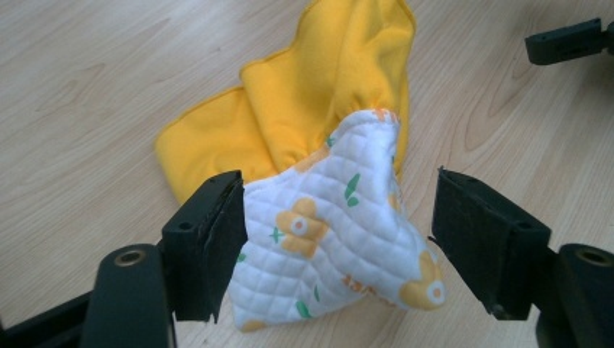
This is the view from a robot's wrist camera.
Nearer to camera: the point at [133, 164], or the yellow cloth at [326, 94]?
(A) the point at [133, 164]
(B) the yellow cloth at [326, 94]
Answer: B
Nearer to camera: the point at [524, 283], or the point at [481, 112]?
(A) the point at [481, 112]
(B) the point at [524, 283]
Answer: B
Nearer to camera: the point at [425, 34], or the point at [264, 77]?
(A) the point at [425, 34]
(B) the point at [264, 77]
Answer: B
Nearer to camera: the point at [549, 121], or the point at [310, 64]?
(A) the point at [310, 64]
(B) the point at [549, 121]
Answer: A
